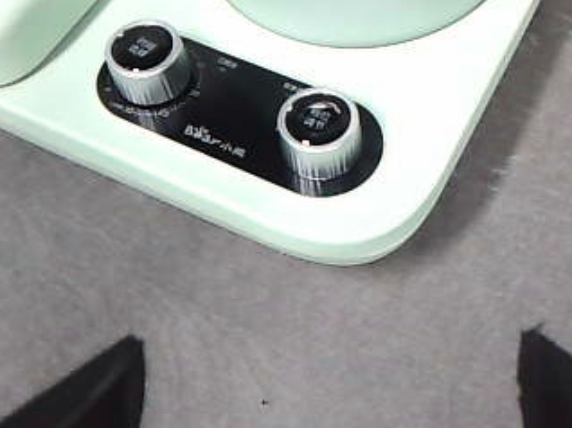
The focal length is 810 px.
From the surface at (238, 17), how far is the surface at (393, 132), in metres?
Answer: Best guess: 0.098 m.
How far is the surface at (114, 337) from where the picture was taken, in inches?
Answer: Approximately 14.4 in.
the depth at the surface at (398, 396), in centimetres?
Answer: 34.0 cm or so.
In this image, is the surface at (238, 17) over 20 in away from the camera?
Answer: No.
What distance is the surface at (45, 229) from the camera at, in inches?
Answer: The surface at (45, 229) sits about 15.7 in away.
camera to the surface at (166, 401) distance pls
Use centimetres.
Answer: It's about 35.0 cm away.
